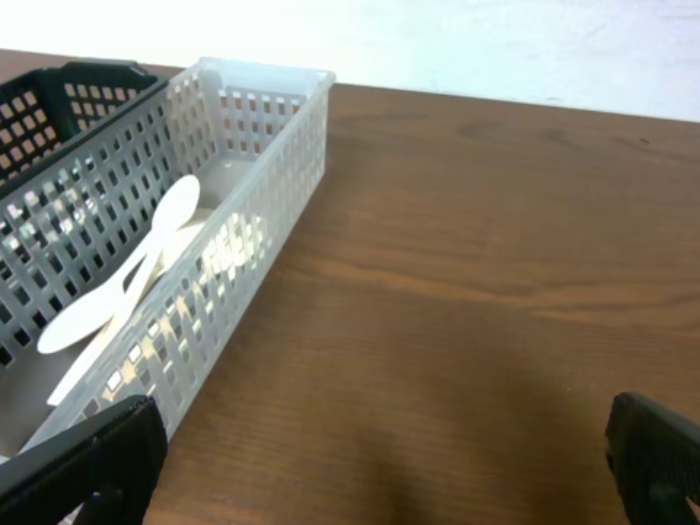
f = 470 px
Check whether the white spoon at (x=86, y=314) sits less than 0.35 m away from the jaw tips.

Yes

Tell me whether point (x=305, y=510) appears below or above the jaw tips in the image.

Below

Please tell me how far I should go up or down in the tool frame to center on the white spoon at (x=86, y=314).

0.077 m down

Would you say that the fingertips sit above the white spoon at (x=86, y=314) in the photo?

No

